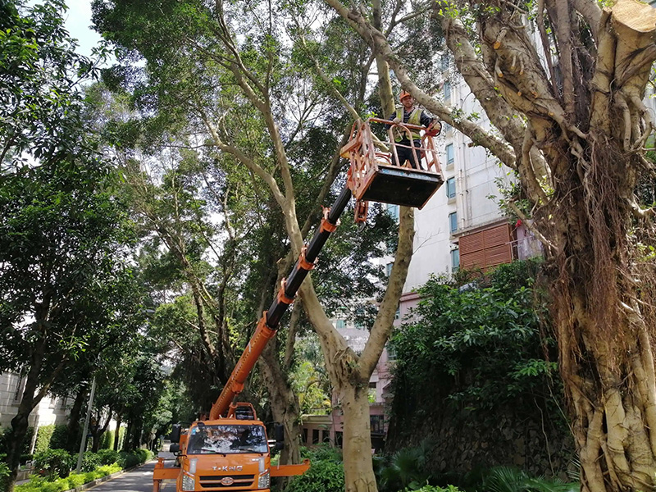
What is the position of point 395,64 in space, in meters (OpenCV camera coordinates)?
(1.05, -2.83, 7.63)

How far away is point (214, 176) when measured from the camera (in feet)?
60.3

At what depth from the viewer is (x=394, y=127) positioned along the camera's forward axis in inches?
287

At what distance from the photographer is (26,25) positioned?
280 inches

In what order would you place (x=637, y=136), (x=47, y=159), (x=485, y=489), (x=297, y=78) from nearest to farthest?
(x=637, y=136), (x=47, y=159), (x=485, y=489), (x=297, y=78)

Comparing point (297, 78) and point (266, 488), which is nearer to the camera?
point (266, 488)

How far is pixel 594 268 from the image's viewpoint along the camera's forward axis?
13.6 feet

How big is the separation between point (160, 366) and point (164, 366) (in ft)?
6.73

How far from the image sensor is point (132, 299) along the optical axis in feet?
41.6

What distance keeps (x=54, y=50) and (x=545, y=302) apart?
303 inches

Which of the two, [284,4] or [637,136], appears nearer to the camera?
[637,136]

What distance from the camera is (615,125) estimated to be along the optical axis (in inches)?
171

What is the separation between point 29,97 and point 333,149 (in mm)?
8941

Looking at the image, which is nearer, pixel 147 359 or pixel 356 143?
pixel 356 143

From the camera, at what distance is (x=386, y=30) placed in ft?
34.3

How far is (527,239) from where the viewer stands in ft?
51.3

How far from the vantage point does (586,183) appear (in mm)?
4133

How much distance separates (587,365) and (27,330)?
435 inches

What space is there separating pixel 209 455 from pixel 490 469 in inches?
217

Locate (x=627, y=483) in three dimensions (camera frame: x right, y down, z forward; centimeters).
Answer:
(235, 186, 385)

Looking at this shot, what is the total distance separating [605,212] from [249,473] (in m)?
8.01

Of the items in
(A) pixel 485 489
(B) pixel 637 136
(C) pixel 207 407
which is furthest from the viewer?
(C) pixel 207 407

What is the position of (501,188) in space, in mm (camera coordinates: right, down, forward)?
(3930, -1310, 11102)
